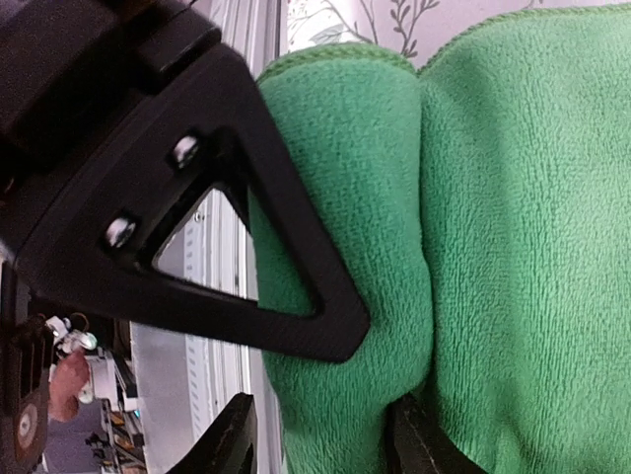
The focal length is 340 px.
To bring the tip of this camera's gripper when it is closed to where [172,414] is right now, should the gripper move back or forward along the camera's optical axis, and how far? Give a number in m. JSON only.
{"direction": "forward", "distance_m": 0.252}

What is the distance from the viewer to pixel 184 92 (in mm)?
56

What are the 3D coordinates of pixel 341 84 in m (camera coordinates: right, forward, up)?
(0.006, 0.074, 0.035)

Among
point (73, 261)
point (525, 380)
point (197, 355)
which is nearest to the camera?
point (73, 261)

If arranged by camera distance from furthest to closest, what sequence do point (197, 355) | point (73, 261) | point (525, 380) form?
point (197, 355)
point (525, 380)
point (73, 261)

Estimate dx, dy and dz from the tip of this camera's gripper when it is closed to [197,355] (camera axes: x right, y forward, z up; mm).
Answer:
(-106, 177, -54)

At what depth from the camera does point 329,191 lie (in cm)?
7.6

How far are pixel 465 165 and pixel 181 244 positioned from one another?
11.62 inches

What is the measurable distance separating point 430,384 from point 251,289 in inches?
5.72

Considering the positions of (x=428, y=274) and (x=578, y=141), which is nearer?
(x=578, y=141)

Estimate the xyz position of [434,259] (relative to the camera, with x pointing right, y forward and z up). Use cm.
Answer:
(3.2, 8.7, -0.7)

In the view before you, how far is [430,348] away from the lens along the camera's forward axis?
0.278 feet

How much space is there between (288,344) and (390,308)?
26 mm

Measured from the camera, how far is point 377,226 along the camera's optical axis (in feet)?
0.254

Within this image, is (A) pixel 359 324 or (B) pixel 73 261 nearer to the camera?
(B) pixel 73 261

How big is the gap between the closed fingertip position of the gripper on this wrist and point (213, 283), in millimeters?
178

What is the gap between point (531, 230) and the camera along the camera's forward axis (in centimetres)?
6.9

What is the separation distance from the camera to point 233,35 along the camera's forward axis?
0.923 ft

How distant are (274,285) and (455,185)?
0.054 metres

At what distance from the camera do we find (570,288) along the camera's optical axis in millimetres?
62

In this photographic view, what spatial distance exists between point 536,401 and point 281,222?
7.7 cm

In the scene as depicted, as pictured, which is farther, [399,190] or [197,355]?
[197,355]

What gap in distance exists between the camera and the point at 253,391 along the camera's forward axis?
0.201 metres

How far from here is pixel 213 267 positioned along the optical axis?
9.92 inches

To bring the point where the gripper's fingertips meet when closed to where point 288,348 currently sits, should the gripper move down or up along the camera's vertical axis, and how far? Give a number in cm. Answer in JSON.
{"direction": "up", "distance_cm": 2.7}

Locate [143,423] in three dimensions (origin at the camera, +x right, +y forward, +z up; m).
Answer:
(-0.337, 0.523, -0.367)

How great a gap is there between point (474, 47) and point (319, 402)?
10.7 cm
